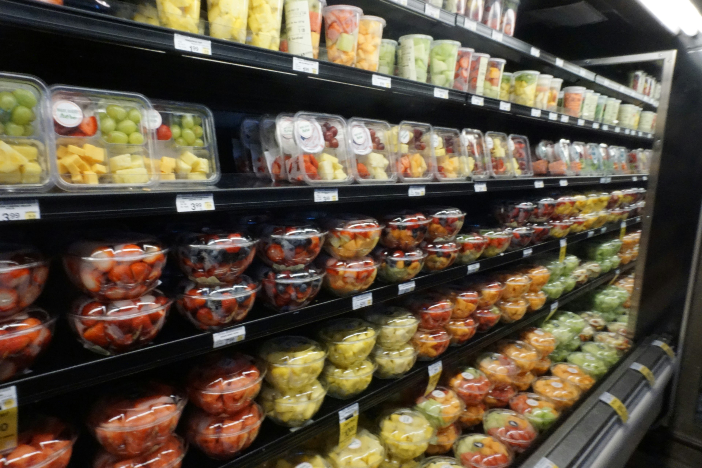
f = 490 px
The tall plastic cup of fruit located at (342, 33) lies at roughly 41.1 inches from the camera.
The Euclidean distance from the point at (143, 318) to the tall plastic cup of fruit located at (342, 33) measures 27.3 inches.
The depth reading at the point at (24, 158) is 27.0 inches.
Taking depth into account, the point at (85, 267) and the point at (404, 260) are 27.0 inches apart.
